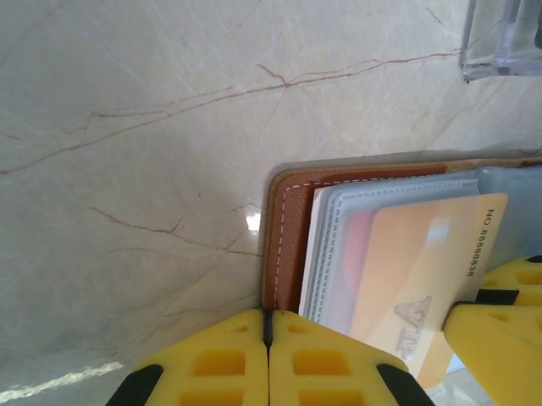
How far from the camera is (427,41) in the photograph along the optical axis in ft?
0.276

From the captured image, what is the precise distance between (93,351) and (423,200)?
90 mm

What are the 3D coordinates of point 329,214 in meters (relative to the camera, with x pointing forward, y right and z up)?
(0.081, 0.015, -0.003)

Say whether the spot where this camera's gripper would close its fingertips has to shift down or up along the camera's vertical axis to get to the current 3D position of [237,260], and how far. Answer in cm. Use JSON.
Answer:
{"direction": "up", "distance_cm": 2.1}

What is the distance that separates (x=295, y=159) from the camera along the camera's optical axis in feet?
0.259

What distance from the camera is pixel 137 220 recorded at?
66 millimetres

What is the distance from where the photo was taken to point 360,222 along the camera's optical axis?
8.4 cm

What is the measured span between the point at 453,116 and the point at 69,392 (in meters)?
0.125

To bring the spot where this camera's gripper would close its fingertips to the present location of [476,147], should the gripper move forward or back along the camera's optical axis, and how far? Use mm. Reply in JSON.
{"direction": "forward", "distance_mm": 20}

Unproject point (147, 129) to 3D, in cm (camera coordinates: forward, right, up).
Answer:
(6.1, -2.2, 1.4)

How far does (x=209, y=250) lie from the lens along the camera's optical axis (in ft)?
0.254

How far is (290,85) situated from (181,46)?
2.4 centimetres

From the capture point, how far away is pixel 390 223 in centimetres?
8.8

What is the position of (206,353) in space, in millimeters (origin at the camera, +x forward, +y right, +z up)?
(69, -12, -31)

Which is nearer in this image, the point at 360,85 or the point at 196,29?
the point at 196,29

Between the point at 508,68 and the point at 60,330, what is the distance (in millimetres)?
142

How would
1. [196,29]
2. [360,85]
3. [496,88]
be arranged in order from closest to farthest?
1. [196,29]
2. [360,85]
3. [496,88]

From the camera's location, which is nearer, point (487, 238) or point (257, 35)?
point (257, 35)

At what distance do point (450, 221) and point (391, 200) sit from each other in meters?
0.026

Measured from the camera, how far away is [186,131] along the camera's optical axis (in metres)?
0.064

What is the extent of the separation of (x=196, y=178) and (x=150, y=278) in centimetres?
2.5

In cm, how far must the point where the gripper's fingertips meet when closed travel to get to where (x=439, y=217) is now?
5.8

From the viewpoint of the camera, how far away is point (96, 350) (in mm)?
73

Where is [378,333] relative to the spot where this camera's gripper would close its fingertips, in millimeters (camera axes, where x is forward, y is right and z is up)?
(12, 35, -6)

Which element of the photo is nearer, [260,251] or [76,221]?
[76,221]

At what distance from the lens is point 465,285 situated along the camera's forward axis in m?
0.115

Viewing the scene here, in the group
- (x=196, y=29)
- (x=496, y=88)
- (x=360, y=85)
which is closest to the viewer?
(x=196, y=29)
